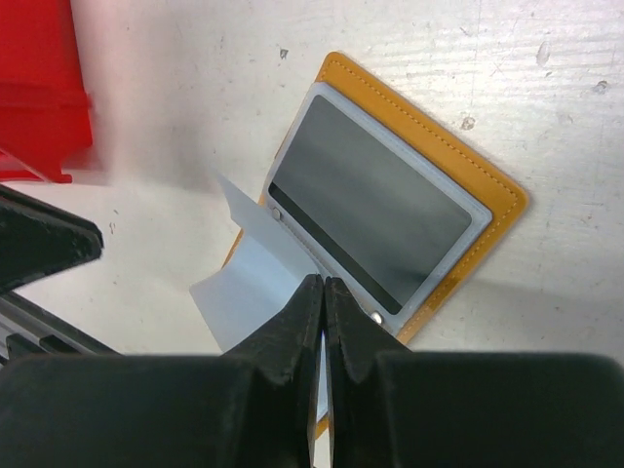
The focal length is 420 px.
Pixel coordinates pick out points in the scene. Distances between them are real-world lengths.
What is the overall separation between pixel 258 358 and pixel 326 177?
0.126 meters

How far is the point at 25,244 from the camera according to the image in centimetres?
17.8

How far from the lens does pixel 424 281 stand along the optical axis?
0.571ft

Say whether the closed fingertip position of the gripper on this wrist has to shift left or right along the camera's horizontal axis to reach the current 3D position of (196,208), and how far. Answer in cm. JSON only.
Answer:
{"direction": "left", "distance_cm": 7.3}

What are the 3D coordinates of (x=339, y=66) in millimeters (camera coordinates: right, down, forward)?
(12, -71, 180)

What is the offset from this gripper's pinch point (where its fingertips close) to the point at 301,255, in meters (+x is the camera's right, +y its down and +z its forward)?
(-0.008, -0.008, 0.044)

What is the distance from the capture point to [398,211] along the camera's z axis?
177 millimetres

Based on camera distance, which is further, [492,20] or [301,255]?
[301,255]

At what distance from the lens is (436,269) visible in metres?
0.171

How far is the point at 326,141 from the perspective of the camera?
0.189 m

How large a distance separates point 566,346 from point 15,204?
22.0 centimetres

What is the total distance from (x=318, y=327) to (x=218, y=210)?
0.531ft

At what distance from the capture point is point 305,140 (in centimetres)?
19.4

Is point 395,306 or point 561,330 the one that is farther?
point 395,306

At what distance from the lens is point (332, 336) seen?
9.1cm

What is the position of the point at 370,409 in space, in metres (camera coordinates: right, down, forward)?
(0.005, 0.015, 0.037)

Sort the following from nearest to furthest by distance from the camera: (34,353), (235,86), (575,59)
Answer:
(575,59), (235,86), (34,353)

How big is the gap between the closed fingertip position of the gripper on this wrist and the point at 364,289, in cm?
4.7

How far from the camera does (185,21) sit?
0.234 m

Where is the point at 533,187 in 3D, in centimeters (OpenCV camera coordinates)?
(7.9, -1.6, 14.6)

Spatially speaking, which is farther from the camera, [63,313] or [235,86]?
[63,313]

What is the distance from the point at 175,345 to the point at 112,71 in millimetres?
190

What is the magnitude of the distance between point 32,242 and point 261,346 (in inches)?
5.66

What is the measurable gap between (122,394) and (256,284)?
0.179m

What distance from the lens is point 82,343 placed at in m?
0.395

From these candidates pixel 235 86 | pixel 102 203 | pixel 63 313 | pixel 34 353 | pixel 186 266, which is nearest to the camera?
pixel 235 86

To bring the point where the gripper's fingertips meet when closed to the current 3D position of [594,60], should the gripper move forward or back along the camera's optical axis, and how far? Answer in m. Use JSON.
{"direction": "back", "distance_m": 0.021}
